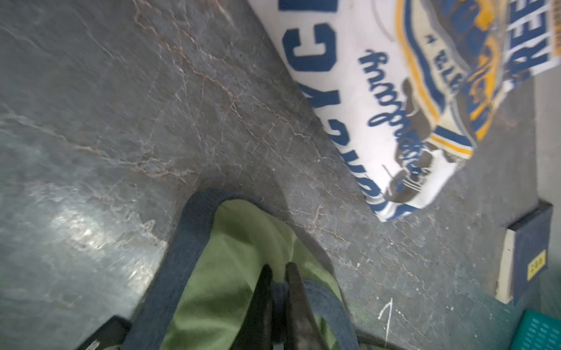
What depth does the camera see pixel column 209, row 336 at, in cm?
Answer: It's 11.6 centimeters away.
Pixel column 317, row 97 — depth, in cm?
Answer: I'd say 10.8 centimeters.
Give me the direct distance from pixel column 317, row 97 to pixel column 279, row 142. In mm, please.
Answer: The distance is about 36 millimeters.
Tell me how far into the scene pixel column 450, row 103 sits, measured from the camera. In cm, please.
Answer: Estimated at 13.0 centimeters.
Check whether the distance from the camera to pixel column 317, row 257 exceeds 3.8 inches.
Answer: Yes.
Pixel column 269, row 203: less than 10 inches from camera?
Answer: Yes.
